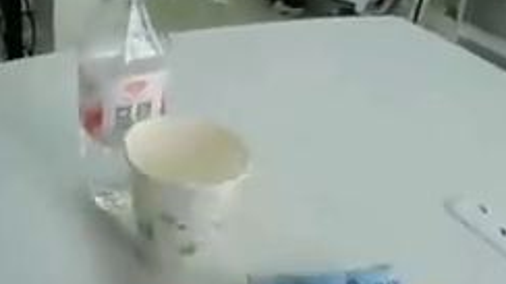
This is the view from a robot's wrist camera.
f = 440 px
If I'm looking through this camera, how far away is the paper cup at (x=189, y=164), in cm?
Approximately 25.8 cm.
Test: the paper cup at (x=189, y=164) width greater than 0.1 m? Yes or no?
No.
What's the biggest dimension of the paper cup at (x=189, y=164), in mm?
Somewhere around 84 mm.
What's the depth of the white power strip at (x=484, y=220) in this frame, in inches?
Roughly 14.5 in from the viewpoint.
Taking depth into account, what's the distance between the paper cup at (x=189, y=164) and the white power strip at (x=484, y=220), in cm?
Estimated: 29.2 cm.
